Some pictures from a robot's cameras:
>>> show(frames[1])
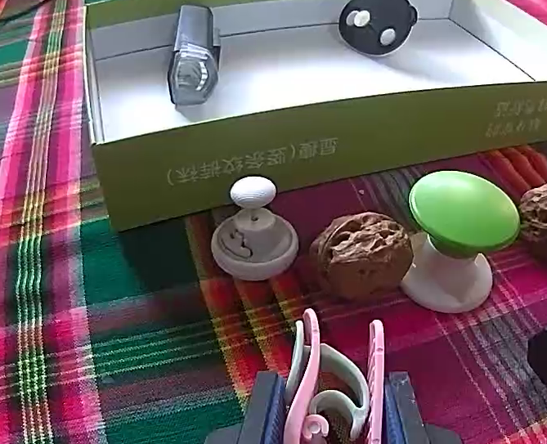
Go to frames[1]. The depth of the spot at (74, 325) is 14.2 centimeters.
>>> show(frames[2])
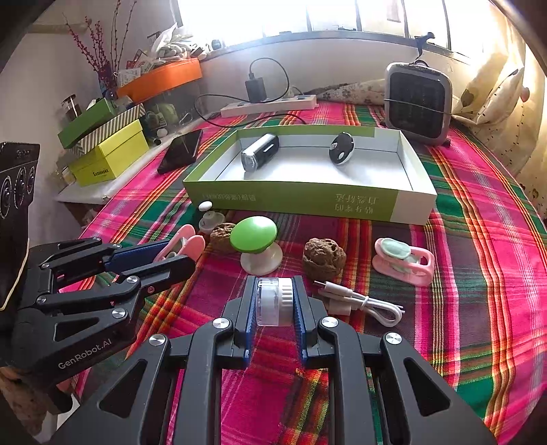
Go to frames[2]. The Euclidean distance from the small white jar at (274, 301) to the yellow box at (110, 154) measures 50.4 centimeters.
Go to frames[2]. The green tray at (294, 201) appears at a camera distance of 18.0 centimeters.
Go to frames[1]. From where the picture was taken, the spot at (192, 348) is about 13.7 centimeters away.
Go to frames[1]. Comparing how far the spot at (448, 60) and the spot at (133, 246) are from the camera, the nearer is the spot at (133, 246).
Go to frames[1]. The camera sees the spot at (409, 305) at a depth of 14.8 centimeters.
